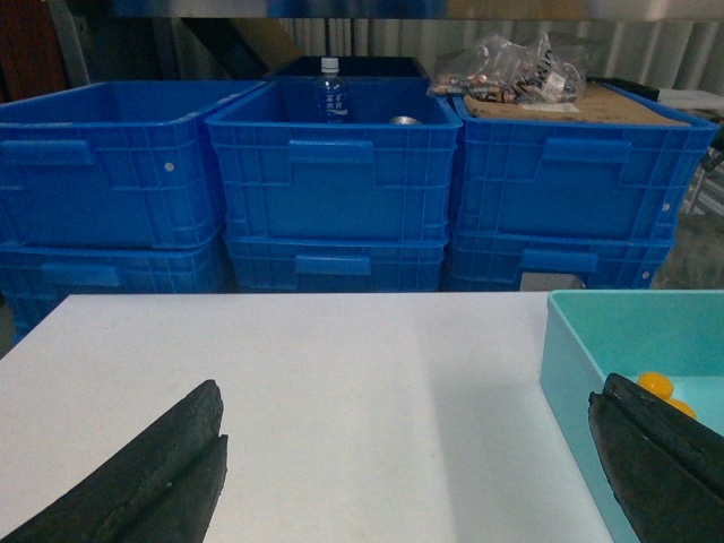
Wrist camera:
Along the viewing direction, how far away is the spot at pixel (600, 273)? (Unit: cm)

I'd estimate 66.9 centimetres.

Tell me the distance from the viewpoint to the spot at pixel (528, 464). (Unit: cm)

Roughly 37.7 centimetres from the viewpoint.

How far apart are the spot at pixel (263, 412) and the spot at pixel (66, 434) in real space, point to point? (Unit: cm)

I get 17.2 centimetres.

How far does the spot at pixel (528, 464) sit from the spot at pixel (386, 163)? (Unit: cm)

roughly 37.5 centimetres

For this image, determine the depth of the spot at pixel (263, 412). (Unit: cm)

It's 42.9 centimetres away.

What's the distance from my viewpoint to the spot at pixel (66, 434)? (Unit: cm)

Maybe 40.5 centimetres.

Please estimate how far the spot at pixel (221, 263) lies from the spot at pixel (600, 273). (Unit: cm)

About 55.1 centimetres apart.

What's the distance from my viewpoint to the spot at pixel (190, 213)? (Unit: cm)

It's about 57.3 centimetres away.

